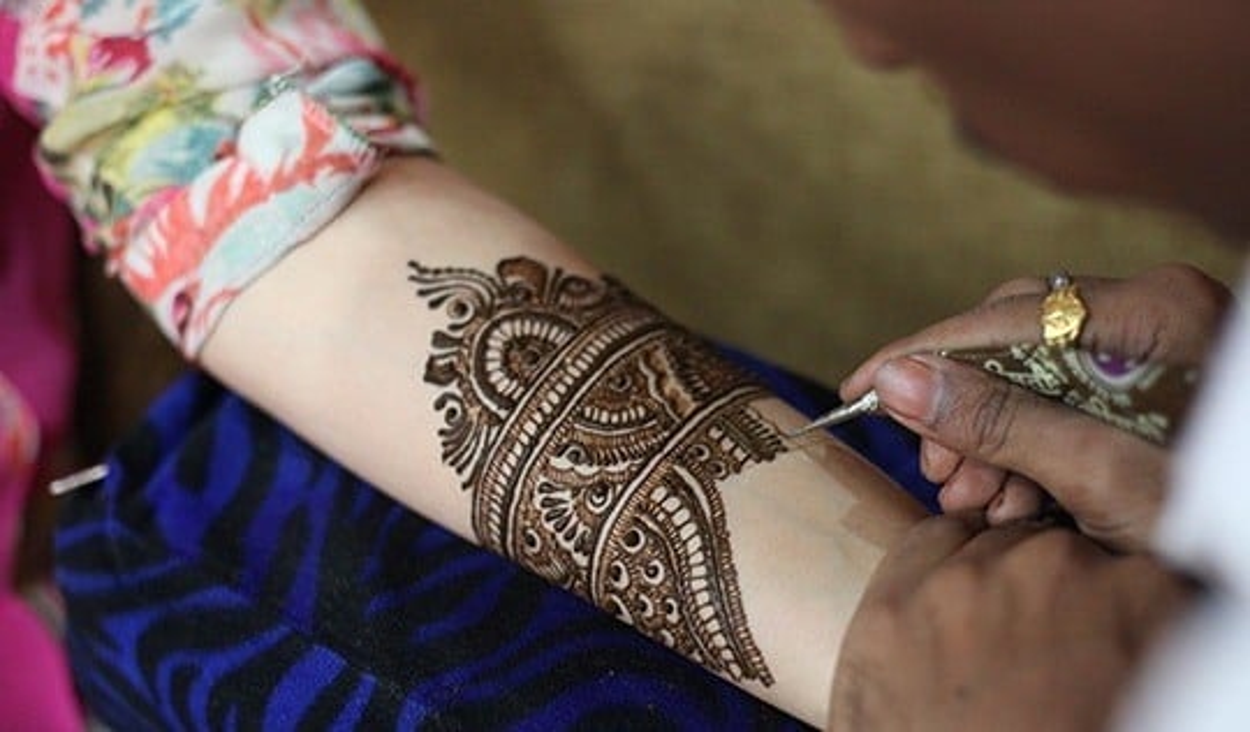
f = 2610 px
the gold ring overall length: 20 mm
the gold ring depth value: 706 mm
